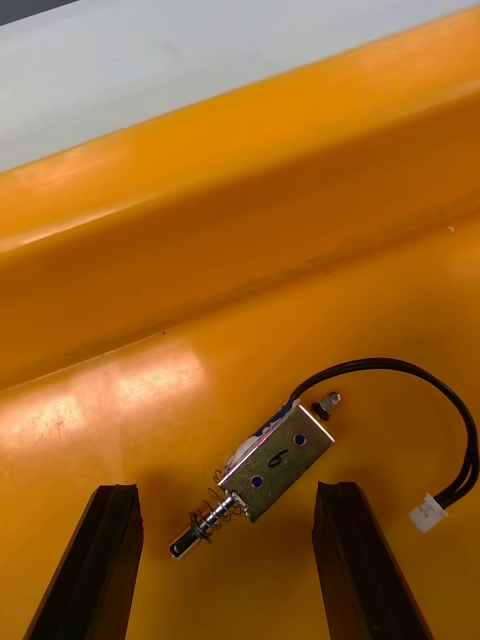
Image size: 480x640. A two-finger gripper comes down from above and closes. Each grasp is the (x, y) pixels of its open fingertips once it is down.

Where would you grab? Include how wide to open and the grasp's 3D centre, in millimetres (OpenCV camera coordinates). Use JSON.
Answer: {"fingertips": [[209, 417], [302, 524]], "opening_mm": 39, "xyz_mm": [7, 46, 112]}

